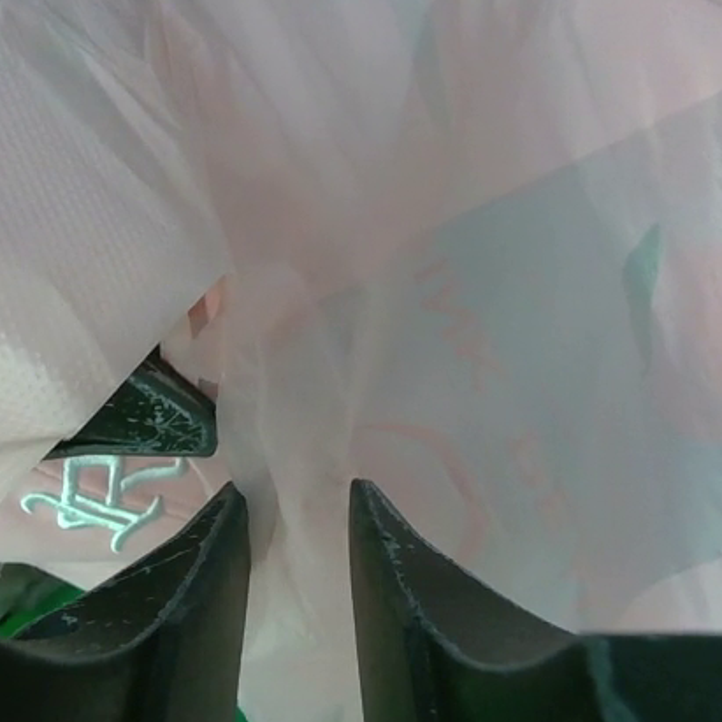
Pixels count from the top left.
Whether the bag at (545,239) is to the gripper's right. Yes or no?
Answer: Yes.
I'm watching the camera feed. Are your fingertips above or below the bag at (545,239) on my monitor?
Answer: Below.
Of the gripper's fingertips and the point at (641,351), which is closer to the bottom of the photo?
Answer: The gripper's fingertips.
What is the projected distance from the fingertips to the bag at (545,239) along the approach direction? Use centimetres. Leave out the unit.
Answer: 14.5
